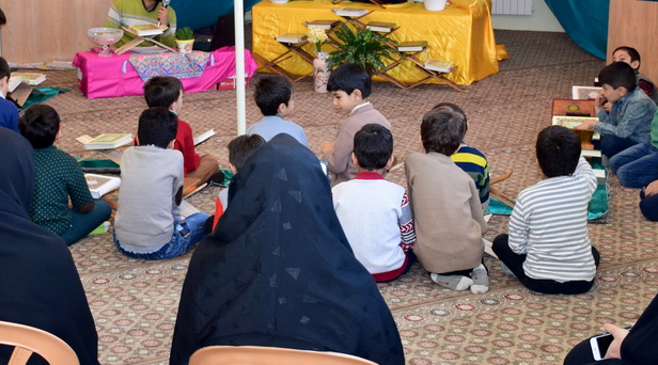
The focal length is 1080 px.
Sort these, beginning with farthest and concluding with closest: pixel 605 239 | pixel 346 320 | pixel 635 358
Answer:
pixel 605 239 > pixel 635 358 > pixel 346 320

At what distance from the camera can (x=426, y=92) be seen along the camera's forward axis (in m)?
7.99

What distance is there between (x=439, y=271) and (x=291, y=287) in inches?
85.2

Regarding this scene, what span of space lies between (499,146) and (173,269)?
2583 mm

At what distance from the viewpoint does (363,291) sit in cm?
246

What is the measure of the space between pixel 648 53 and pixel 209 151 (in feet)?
11.1

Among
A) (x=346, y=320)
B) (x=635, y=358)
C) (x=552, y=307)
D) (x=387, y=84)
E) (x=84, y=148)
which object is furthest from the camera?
(x=387, y=84)

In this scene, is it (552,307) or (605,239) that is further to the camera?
(605,239)

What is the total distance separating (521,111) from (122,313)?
12.9 ft

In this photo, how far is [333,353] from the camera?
2112mm

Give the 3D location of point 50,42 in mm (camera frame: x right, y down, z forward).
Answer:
(-2338, -1181, 8922)

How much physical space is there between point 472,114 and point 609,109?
50.7 inches

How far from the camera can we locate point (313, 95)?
7931 mm

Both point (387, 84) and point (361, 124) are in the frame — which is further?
point (387, 84)

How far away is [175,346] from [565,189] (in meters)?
2.10

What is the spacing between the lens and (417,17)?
26.4 feet

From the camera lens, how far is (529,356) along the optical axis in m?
3.88

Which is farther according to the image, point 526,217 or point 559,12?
point 559,12

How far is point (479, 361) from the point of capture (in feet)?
12.6

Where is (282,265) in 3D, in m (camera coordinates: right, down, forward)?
(-0.10, 0.18, 2.35)

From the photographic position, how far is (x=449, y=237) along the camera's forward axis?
14.4 feet

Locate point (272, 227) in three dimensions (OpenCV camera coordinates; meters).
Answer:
(-0.12, 0.10, 2.35)

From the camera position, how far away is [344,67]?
542 cm
